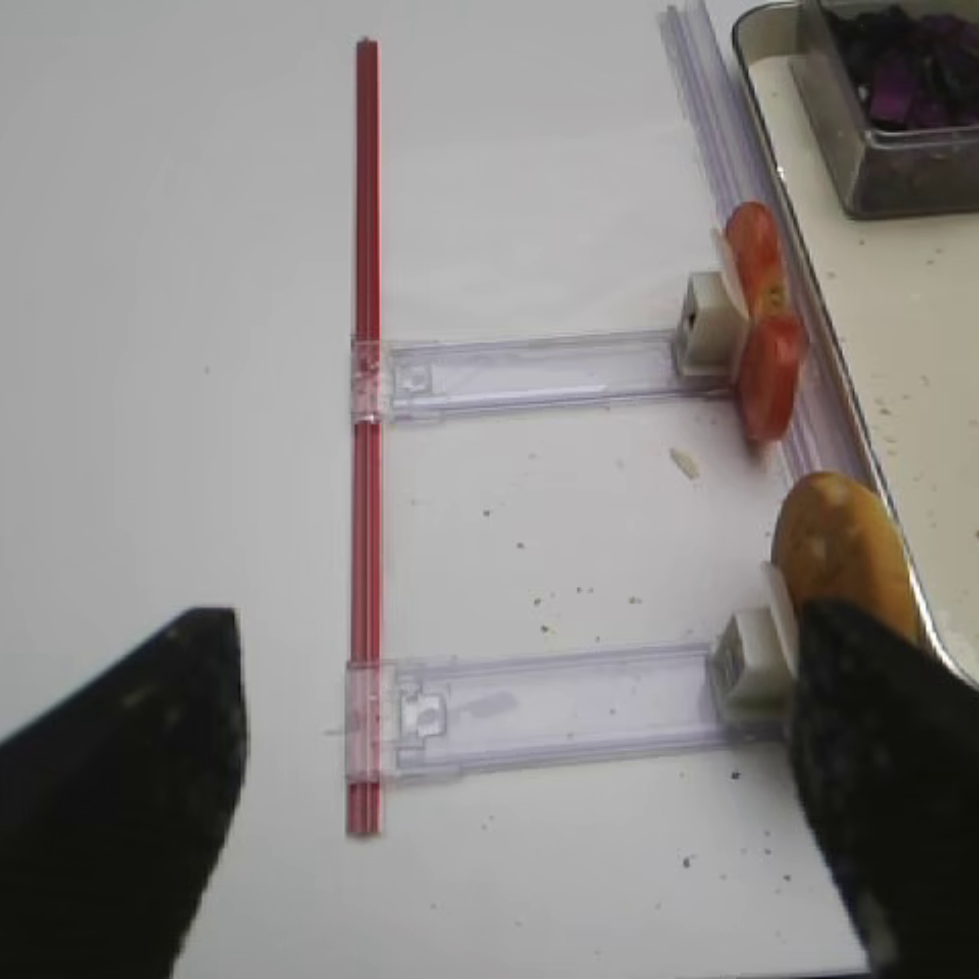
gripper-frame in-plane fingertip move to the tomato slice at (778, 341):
3.7 inches right; 1.0 inches down
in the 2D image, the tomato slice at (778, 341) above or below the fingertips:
above
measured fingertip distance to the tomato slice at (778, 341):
9.9 inches
